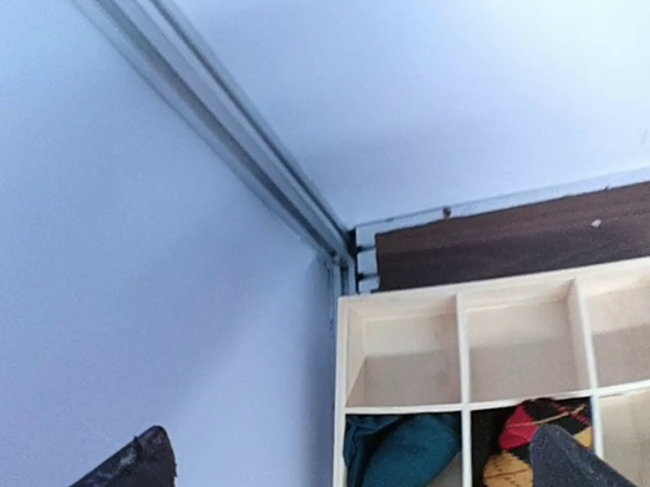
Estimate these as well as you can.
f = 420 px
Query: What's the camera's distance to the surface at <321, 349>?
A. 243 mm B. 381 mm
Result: B
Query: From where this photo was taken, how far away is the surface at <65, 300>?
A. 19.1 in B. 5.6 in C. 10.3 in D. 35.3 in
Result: B
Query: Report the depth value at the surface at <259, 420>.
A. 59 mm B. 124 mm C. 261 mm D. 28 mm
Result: C
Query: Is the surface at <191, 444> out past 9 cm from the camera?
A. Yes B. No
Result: A
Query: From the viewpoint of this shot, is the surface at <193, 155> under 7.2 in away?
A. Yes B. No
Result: B
